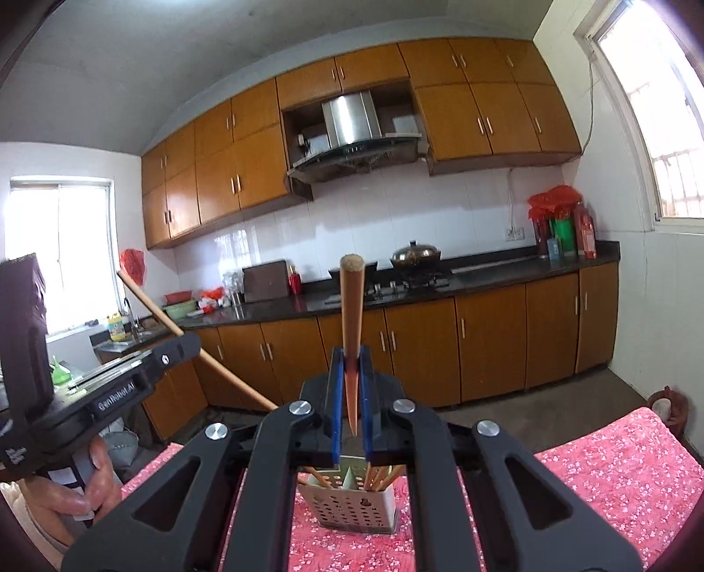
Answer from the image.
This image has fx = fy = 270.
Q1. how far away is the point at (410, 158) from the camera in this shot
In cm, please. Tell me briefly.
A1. 172 cm or so.

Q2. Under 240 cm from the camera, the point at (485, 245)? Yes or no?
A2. yes

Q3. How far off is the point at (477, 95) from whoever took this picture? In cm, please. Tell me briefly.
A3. I'd say 128 cm.

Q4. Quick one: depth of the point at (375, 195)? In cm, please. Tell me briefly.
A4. It's 190 cm away.

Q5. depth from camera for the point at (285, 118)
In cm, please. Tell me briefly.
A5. 162 cm.

